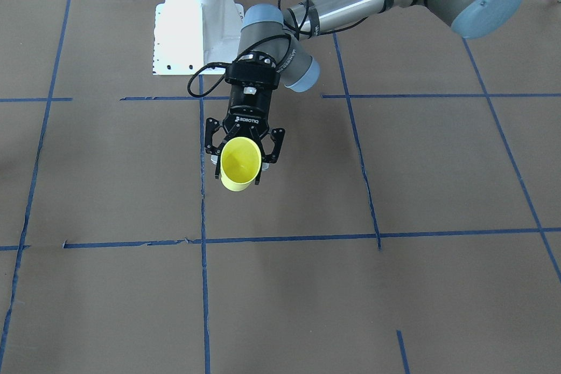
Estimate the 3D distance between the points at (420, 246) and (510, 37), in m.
0.79
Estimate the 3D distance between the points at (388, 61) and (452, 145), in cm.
30.4
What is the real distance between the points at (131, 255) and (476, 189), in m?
0.84
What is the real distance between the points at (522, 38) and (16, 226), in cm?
151.6
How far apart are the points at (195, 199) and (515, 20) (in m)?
1.18
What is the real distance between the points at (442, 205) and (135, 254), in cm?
73.1
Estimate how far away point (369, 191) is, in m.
0.91
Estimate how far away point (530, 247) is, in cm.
86.7
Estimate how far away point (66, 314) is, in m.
0.76
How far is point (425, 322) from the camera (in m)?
0.78
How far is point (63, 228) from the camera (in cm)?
83.5
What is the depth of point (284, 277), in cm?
80.9
